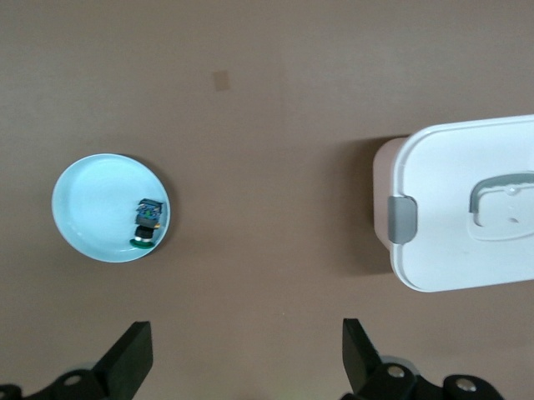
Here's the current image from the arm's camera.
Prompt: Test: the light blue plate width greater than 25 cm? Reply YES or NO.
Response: NO

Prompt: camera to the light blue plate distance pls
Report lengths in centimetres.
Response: 53.2 cm

